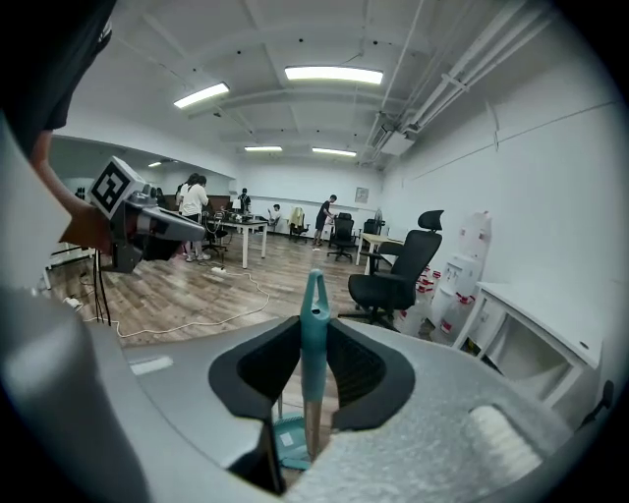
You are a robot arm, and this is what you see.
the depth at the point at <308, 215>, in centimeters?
Depth: 525.1 cm.
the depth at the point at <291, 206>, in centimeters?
Depth: 524.9 cm.
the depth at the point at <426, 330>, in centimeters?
Depth: 123.6 cm.
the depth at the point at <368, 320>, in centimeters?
Depth: 140.3 cm.
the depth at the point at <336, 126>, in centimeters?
Depth: 308.5 cm.
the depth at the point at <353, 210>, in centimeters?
Depth: 502.2 cm.
